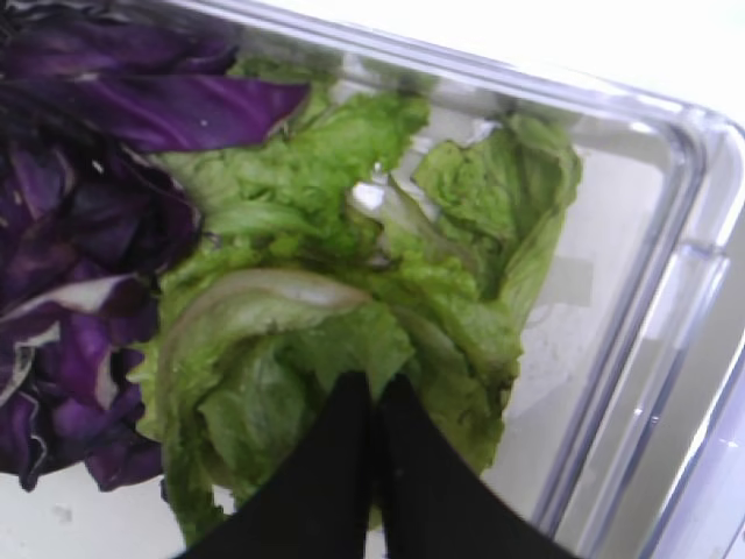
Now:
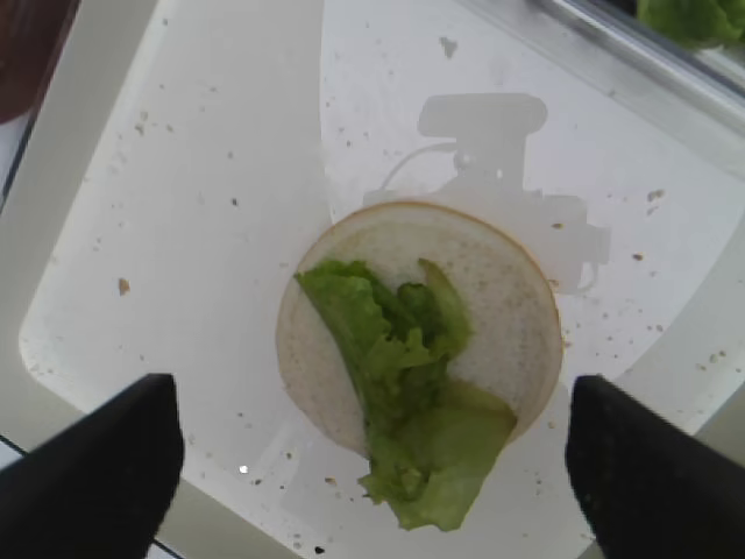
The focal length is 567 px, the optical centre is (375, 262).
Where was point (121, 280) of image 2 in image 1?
out of view
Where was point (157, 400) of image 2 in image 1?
on the gripper
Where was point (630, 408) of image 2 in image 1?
on the gripper
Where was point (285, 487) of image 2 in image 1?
out of view
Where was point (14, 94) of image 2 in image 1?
out of view
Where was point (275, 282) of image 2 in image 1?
out of view
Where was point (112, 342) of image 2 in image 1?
out of view
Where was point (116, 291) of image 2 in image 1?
out of view
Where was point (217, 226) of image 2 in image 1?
out of view
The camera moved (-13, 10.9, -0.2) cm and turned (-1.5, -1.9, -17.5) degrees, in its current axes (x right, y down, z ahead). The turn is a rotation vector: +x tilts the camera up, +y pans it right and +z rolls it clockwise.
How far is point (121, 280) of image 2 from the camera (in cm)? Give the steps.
In image 1: out of view, so can't triangulate
Depth by eye ≈ 22.4 cm
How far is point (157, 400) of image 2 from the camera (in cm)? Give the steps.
In image 1: it moves with the camera, so can't triangulate
Depth by eye ≈ 10.6 cm
